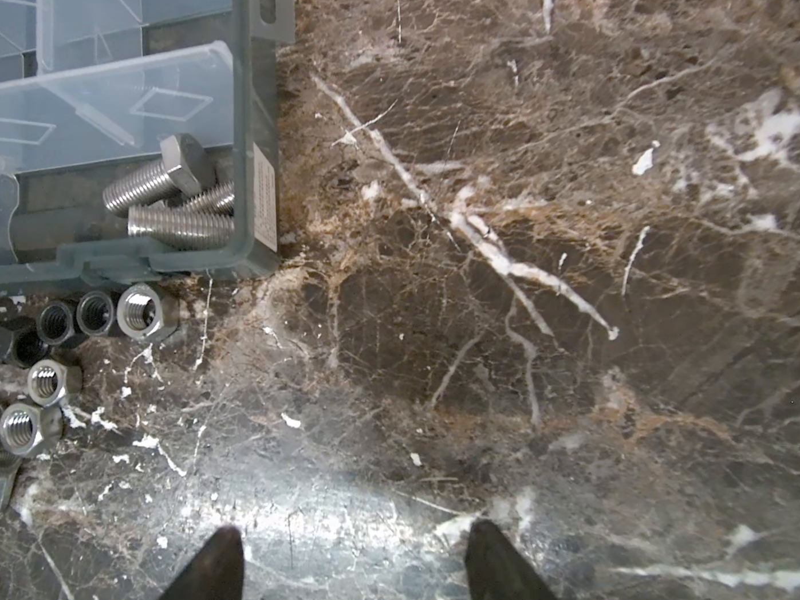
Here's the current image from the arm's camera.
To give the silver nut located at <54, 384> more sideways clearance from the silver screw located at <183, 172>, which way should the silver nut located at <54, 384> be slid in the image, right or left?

left

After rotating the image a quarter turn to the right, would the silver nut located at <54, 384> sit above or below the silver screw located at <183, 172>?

above

